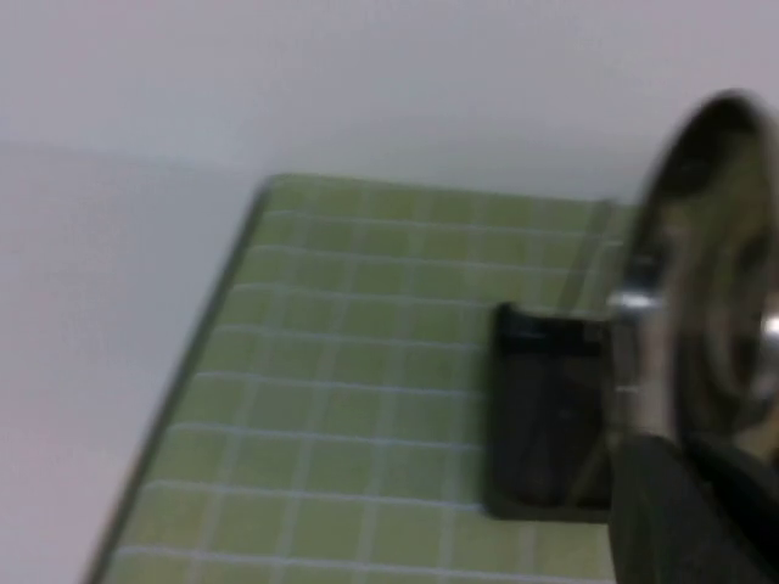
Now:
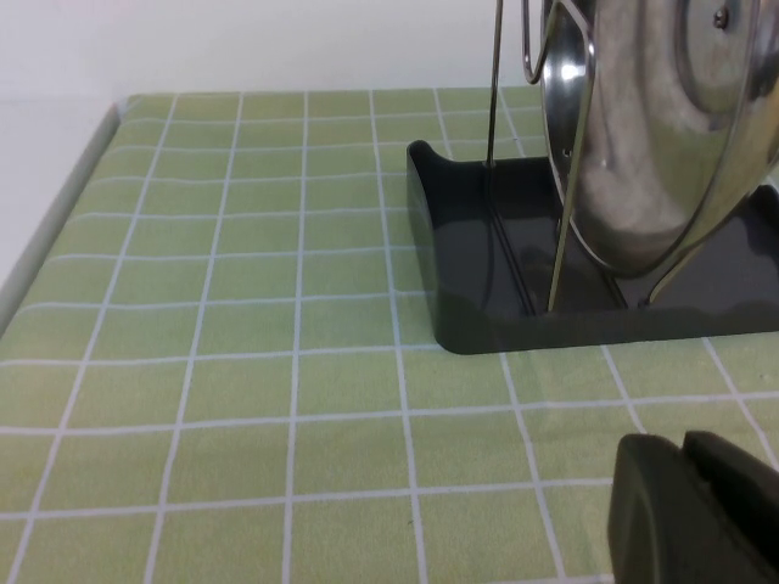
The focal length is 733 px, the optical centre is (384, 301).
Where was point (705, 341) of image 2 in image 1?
hidden
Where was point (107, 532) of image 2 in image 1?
out of view
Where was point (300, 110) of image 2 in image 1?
[415, 211]
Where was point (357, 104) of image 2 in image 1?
[462, 210]
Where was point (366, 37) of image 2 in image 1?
[478, 156]
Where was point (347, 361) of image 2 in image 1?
[413, 515]
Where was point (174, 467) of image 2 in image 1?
out of view
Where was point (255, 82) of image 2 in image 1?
[376, 178]
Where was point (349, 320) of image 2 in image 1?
[421, 472]
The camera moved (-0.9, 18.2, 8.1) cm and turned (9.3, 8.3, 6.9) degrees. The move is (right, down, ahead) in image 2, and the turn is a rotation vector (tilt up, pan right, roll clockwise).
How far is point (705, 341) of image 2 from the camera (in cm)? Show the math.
Match in image 1: hidden, so can't triangulate
Estimated depth ≈ 36.8 cm
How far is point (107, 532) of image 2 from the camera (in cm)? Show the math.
Match in image 1: out of view, so can't triangulate
Estimated depth ≈ 28.8 cm
